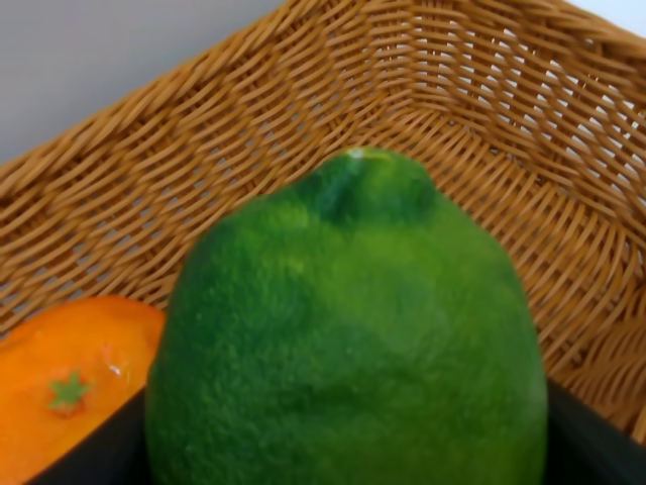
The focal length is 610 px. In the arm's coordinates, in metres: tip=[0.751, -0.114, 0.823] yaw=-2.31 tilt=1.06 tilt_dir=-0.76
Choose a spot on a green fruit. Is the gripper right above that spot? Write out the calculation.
Green fruit: at (348, 334)
Where the gripper would land: (344, 394)
Offset right in the picture ~ -0.004 m
Offset up in the picture ~ -0.017 m (as if seen from straight overhead; perspective puts the point's pixel above the landing spot)
Picture right, in the arm's axes = (cos(yaw), sin(yaw)) = (cos(-2.31), sin(-2.31)) = (-0.674, -0.739)
Picture up, in the arm's axes = (-sin(yaw), cos(yaw)) = (0.739, -0.674)
Move = offset right * picture right + offset up * picture up = -0.004 * (-0.674, -0.739) + (-0.017) * (0.739, -0.674) = (-0.010, 0.014) m
New position = tip + move = (0.751, -0.114) + (-0.010, 0.014) = (0.741, -0.100) m
Distance to move = sqrt((-0.010)**2 + 0.014**2) = 0.017 m
Lined up (within 0.02 m)? 0.017 < 0.02, so yes
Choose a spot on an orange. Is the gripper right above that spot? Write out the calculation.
Orange: at (65, 388)
Where the gripper would land: (344, 394)
Offset right in the picture ~ -0.063 m
Offset up in the picture ~ 0.009 m
Picture right, in the arm's axes = (cos(yaw), sin(yaw)) = (cos(-2.31), sin(-2.31)) = (-0.674, -0.739)
Picture up, in the arm's axes = (-sin(yaw), cos(yaw)) = (0.739, -0.674)
Move = offset right * picture right + offset up * picture up = -0.063 * (-0.674, -0.739) + 0.009 * (0.739, -0.674) = (0.049, 0.040) m
New position = tip + move = (0.751, -0.114) + (0.049, 0.040) = (0.800, -0.074) m
Distance to move = sqrt(0.049**2 + 0.040**2) = 0.063 m
Lined up (within 0.02 m)? 0.063 >= 0.02, so no
